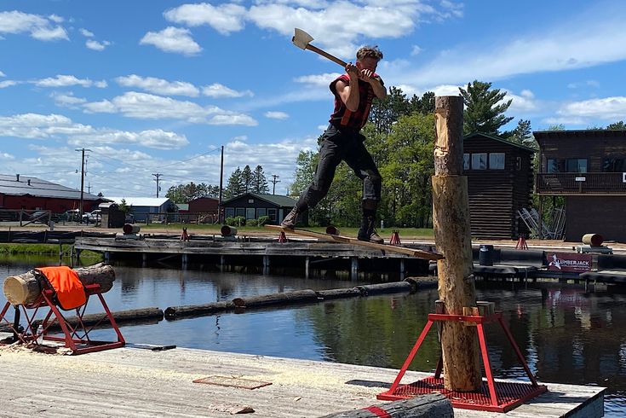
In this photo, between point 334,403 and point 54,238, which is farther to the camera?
point 54,238

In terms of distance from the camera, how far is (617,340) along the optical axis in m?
19.5

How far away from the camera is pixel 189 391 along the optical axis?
859 cm

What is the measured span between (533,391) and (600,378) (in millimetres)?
7078

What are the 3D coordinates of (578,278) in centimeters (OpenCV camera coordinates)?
(1090, 285, 3172)

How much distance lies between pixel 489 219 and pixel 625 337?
32531mm

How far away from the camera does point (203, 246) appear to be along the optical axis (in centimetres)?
4384

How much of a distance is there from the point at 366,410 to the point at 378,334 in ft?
45.3

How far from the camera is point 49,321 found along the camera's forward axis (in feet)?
59.8

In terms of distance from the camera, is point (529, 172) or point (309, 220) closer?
point (529, 172)

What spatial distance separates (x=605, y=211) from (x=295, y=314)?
3116cm

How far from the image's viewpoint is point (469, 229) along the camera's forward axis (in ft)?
28.5

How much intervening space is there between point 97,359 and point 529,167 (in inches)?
1870

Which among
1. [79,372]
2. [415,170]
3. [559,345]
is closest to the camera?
[79,372]

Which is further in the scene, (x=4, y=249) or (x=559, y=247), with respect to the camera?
(x=4, y=249)

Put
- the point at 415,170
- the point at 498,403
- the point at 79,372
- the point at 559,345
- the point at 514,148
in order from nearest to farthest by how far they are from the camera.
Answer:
the point at 498,403 < the point at 79,372 < the point at 559,345 < the point at 514,148 < the point at 415,170

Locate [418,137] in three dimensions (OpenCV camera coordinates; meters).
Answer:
(9.35, -6.29, 68.44)

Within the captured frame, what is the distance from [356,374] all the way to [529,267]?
24.7 m

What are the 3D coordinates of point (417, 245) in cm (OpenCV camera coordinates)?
(486, 168, 3588)

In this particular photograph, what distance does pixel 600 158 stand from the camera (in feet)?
161

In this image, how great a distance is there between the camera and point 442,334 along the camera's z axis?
8.62 m

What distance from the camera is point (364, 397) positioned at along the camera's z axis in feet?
27.5

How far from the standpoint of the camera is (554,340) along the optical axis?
1964 cm
